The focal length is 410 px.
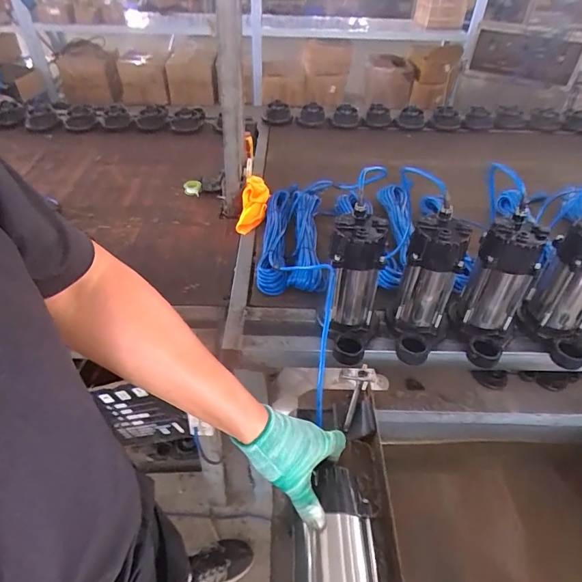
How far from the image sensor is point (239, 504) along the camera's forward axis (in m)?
1.319

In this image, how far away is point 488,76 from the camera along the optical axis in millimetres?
2301

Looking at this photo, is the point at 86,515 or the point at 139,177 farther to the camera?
the point at 139,177

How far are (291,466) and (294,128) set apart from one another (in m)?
1.393

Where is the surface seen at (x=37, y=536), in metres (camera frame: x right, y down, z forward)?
(-0.162, 0.158, 0.265)

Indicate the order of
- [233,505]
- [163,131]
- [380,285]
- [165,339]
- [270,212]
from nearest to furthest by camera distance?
1. [165,339]
2. [380,285]
3. [270,212]
4. [233,505]
5. [163,131]

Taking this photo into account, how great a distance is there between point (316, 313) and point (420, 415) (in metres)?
0.271

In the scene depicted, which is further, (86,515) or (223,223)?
(223,223)

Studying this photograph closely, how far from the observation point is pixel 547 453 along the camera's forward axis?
0.891 meters

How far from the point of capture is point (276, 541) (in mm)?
552

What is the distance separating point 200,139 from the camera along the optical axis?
140.3 cm

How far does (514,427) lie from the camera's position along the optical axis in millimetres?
720

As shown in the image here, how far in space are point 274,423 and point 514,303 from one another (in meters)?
0.551

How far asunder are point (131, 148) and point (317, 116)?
25.89 inches

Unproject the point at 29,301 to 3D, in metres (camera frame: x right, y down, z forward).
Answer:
(-0.183, 0.007, 0.289)

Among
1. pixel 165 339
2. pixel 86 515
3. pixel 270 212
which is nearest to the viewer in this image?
pixel 86 515

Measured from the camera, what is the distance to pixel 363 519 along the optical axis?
1.626 ft

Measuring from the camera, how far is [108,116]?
4.785 feet

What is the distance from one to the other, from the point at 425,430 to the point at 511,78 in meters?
2.315

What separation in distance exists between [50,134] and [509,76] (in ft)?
7.496

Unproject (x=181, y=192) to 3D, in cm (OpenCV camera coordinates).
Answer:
(-31.7, -28.3, 119.6)

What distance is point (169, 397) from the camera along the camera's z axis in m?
0.447

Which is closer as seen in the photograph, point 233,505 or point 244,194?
point 244,194
